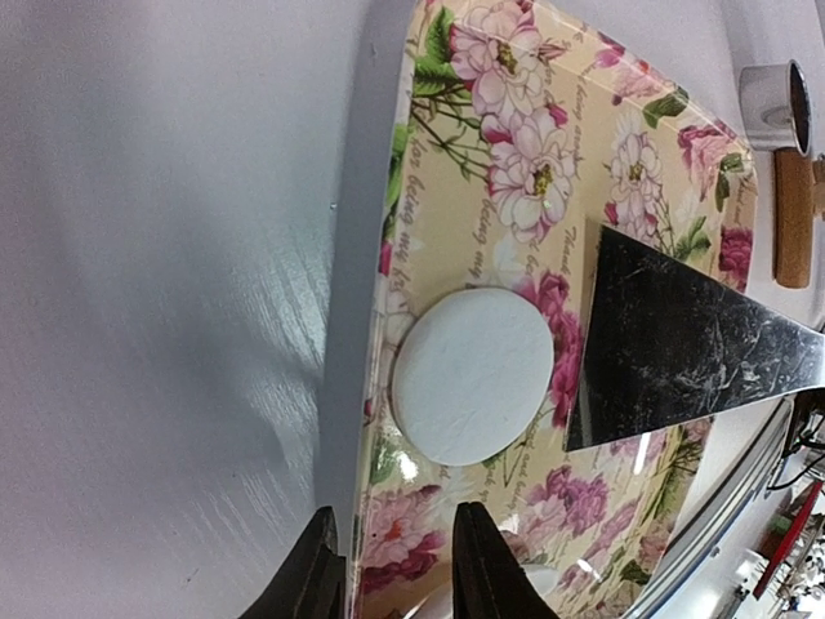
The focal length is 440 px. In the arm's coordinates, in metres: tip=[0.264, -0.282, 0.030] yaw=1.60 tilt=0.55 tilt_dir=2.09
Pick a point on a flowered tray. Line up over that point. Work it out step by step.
Flowered tray: pixel (536, 129)
Spot straight below the gripper: (354, 466)
Gap right in the picture ≈ 0.059 m
Gap up in the picture ≈ 0.096 m
Picture right, in the arm's axes = (cos(yaw), sin(yaw)) = (cos(1.60), sin(1.60)) = (-0.029, 1.000)
Picture up, in the arm's axes = (-sin(yaw), cos(yaw)) = (-1.000, -0.029)
Move = gap right × picture right + gap up × picture up = 0.059 × (-0.029, 1.000) + 0.096 × (-1.000, -0.029) = (-0.098, 0.056) m
Goal = tip + move = (0.264, -0.282) + (-0.098, 0.056) = (0.166, -0.226) m
Distance to move = √((-0.098)² + 0.056²) = 0.113 m
Lined up to begin with (within 0.02 m)? 0.113 ≥ 0.02, so no
